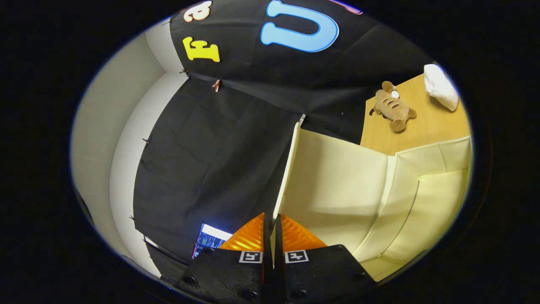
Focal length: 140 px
The spot at pixel 206,188 and the lit screen at pixel 208,240 are 39 centimeters apart.
As the crow flies, the spot at pixel 226,184 to the spot at pixel 345,188 is 78 centimeters.
Between the lit screen at pixel 208,240 and the spot at pixel 350,207, the one that lies farther from the camera is the lit screen at pixel 208,240.
The scene depth at the spot at pixel 228,190 is 82 centimeters.
Relative to the camera, the spot at pixel 255,90 sits at a depth of 92 centimeters.
The depth of the spot at pixel 226,184 is 82 centimeters.
Looking at the spot at pixel 206,188 and the spot at pixel 233,239, what sits nearer the lens is the spot at pixel 233,239.
